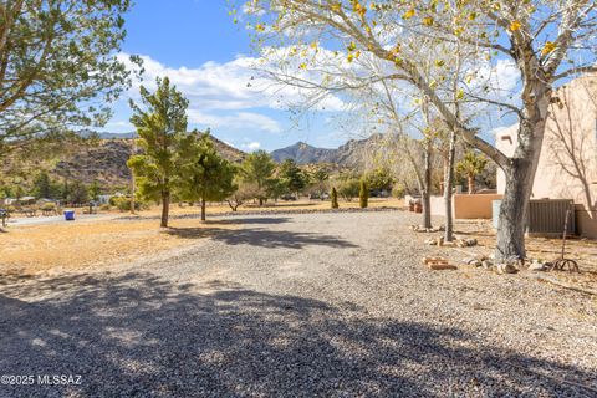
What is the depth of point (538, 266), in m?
6.867
